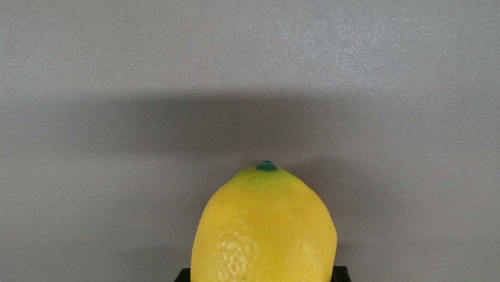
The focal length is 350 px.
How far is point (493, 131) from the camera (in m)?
0.165
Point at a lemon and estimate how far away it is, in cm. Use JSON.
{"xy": [263, 253], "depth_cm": 12.0}
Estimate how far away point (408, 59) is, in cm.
15.8
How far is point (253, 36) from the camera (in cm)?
15.7
